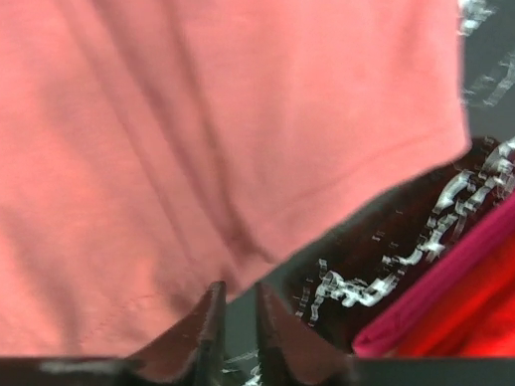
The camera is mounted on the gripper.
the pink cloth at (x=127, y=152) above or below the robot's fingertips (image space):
above
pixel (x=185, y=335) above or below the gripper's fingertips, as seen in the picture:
below
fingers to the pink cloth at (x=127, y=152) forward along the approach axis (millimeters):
17
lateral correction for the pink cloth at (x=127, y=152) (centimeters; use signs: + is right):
-3.4
